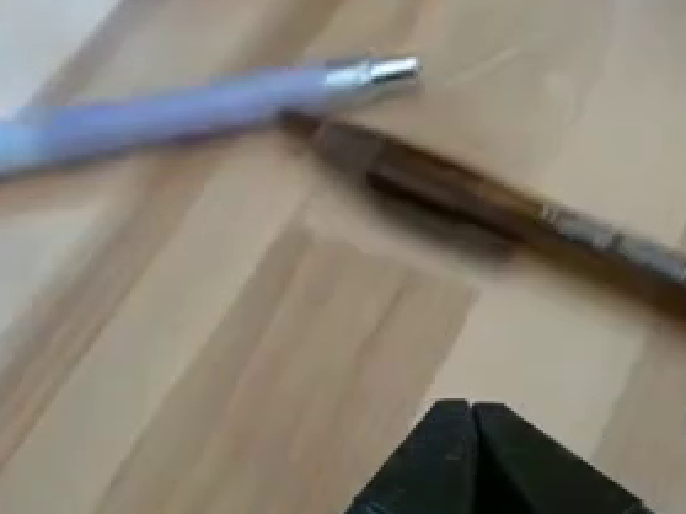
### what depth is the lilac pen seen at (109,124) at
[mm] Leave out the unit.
186

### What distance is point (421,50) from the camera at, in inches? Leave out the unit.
7.4

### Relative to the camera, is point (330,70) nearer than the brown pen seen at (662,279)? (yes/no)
No.

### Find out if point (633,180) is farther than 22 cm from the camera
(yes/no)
No.

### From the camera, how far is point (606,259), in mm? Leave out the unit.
140

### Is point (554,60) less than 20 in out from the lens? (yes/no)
Yes.

